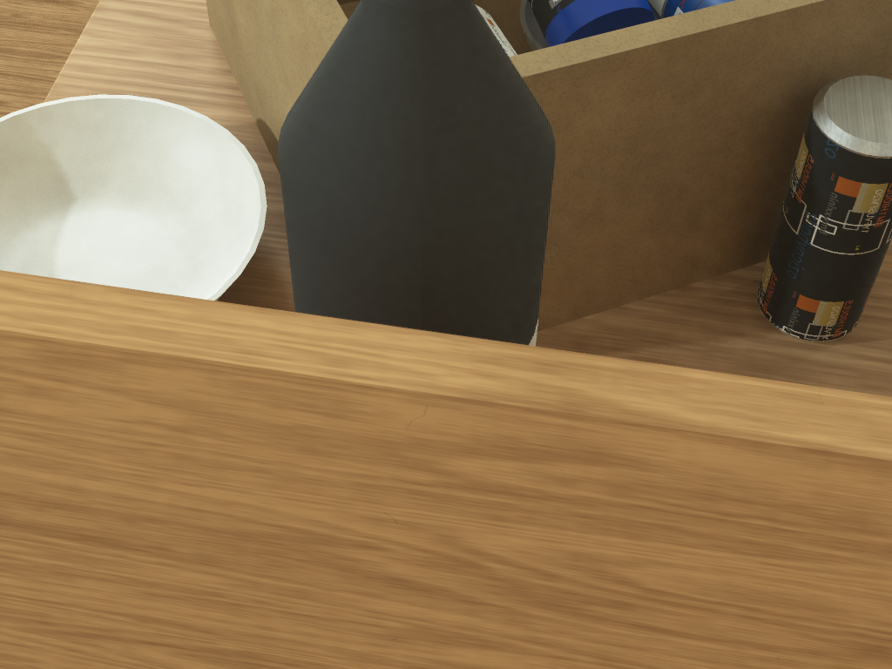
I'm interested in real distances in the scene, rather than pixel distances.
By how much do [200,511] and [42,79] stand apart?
5.324ft

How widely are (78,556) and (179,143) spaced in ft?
1.096

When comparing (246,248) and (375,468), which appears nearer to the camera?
(375,468)

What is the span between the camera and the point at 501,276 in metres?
0.421

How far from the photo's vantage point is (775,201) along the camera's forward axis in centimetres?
67.5

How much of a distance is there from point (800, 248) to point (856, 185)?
51 mm

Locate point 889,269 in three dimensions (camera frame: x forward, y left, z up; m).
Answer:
(0.709, -0.235, 0.034)

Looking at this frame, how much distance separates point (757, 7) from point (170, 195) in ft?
1.073

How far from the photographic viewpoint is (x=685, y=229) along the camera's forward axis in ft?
2.173

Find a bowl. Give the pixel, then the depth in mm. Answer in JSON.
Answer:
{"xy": [127, 196], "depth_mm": 728}

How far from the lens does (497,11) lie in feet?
2.755

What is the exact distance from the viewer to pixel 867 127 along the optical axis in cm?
58.0

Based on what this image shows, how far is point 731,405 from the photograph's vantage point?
33.9 centimetres

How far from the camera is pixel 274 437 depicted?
369 millimetres

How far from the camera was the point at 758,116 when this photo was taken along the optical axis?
61.9 centimetres

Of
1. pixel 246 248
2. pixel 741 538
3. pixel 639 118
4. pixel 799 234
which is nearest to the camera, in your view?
pixel 741 538

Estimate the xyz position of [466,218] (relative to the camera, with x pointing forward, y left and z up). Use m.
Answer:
(0.396, -0.006, 0.034)
